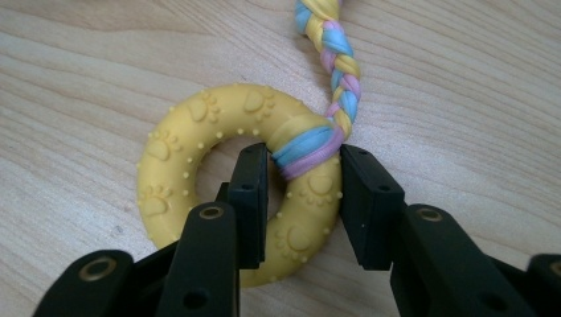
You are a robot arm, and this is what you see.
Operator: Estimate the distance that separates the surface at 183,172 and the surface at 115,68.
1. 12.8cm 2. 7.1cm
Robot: 2
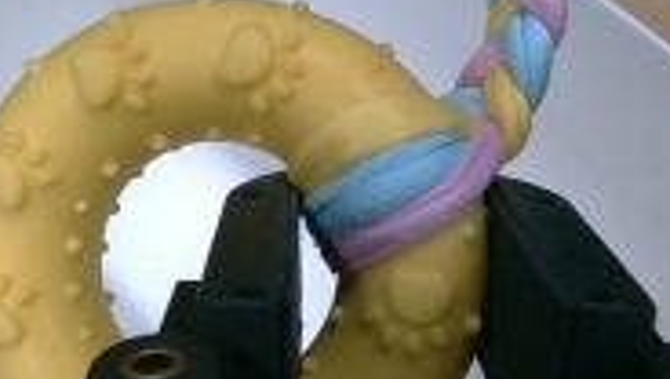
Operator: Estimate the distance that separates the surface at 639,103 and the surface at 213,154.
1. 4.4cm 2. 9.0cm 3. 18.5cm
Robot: 3
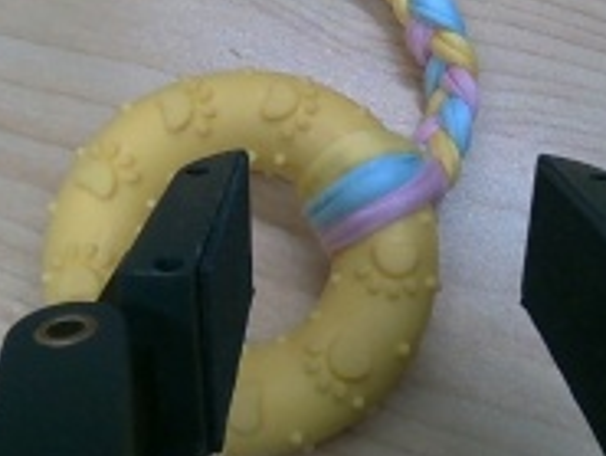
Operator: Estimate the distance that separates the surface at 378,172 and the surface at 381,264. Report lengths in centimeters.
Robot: 1.6cm
